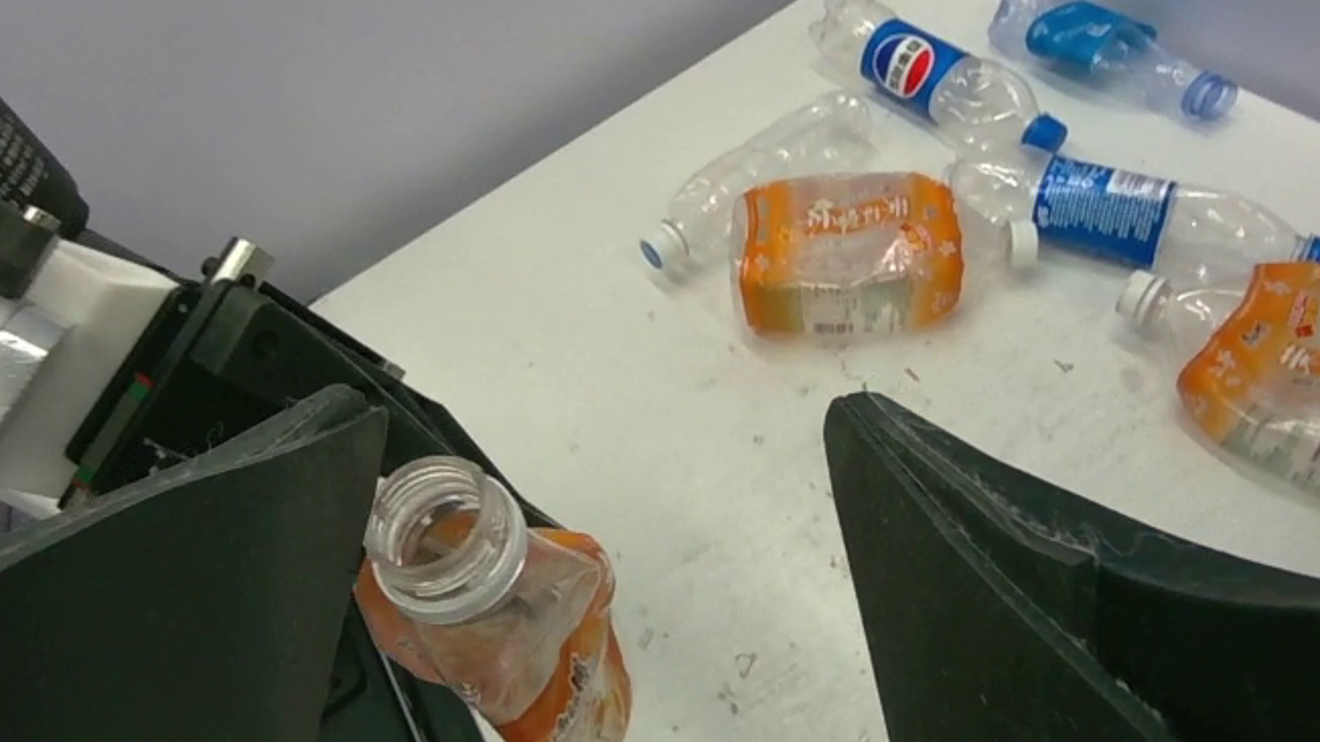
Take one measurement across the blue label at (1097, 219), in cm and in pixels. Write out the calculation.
Real size ≈ 5.4 cm
Edges: (1089, 251), (1112, 169)
Size in the image = √((1112 - 1089)² + (251 - 169)²) = 85 px
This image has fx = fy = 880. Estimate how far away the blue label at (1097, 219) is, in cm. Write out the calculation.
Depth = focal length · real size / size in the image = 880 · 5.4 / 85 = 55.9 cm
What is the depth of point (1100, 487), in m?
0.500
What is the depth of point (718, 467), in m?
0.574
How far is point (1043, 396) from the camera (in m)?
0.545
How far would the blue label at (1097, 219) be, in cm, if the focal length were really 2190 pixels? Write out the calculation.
Depth = focal length · real size / size in the image = 2190 · 5.4 / 85 = 139.1 cm
